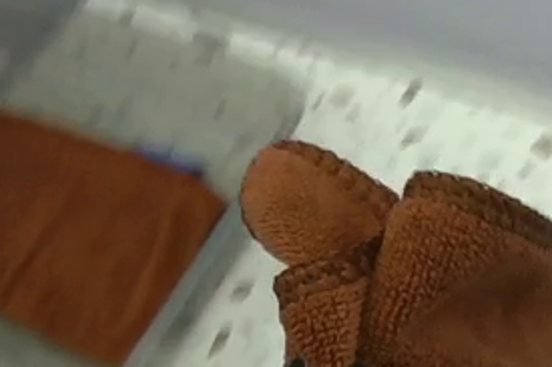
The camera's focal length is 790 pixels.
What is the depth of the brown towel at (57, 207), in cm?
67.8
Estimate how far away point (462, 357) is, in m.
0.14
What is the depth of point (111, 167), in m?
0.68
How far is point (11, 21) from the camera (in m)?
0.79
